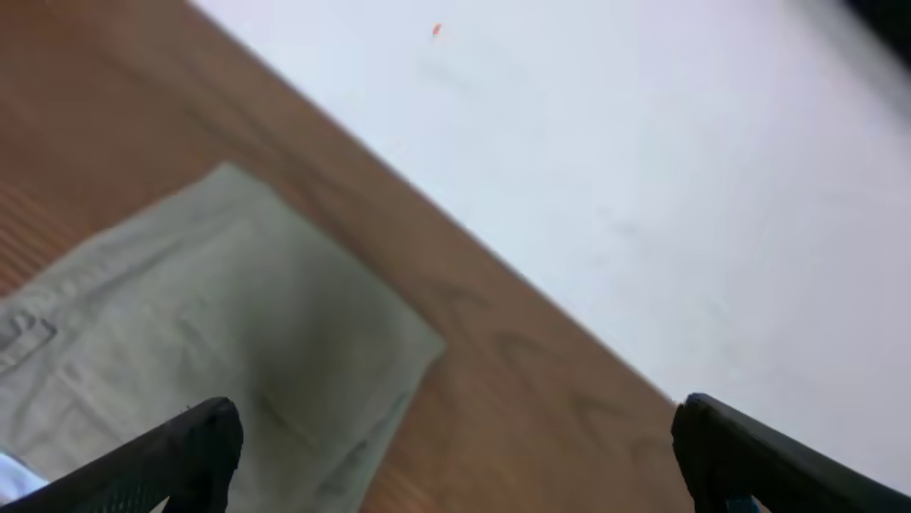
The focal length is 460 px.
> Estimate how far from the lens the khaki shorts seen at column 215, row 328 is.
32.9cm.
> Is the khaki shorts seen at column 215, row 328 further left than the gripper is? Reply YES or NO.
YES.
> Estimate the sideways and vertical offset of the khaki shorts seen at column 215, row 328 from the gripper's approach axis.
17.4cm left / 11.8cm down.
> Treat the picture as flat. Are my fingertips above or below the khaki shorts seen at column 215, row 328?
Below.
